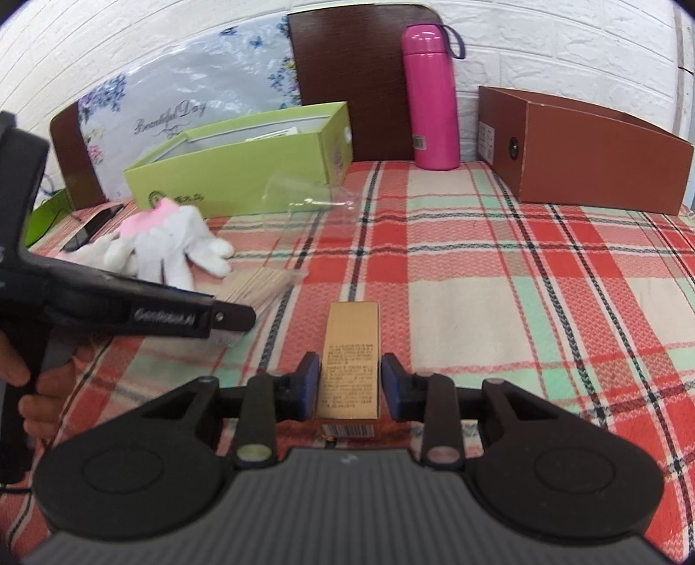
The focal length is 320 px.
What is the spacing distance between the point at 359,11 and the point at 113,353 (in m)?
0.489

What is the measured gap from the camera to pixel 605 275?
0.704 ft

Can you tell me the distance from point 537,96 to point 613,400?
1.439 ft

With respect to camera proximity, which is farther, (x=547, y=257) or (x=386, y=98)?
(x=386, y=98)

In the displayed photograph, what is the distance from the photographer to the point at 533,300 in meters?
0.208

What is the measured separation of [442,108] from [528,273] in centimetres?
24.1

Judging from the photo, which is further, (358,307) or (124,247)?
(124,247)

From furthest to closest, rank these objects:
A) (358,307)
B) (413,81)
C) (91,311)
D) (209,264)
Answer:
(413,81), (209,264), (358,307), (91,311)

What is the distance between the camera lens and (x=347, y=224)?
0.314m

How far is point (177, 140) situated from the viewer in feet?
1.435

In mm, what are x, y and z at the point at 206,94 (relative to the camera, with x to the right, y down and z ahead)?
(-224, -296, 415)

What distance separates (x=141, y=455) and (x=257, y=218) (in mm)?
328

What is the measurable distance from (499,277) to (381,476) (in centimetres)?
21.5

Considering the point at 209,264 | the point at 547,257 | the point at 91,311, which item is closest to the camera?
the point at 91,311

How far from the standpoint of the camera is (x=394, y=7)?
1.037ft

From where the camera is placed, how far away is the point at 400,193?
348mm

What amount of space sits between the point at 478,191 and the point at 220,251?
28.0 centimetres

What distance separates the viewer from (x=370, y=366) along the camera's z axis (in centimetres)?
13.0

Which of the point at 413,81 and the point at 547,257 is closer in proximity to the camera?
the point at 547,257

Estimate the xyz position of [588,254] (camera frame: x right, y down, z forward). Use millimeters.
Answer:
(221, -25, 237)

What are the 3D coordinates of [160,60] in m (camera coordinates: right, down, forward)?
(-0.312, -0.368, 0.376)

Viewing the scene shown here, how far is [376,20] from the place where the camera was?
331 mm

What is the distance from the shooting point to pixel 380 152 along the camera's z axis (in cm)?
45.2
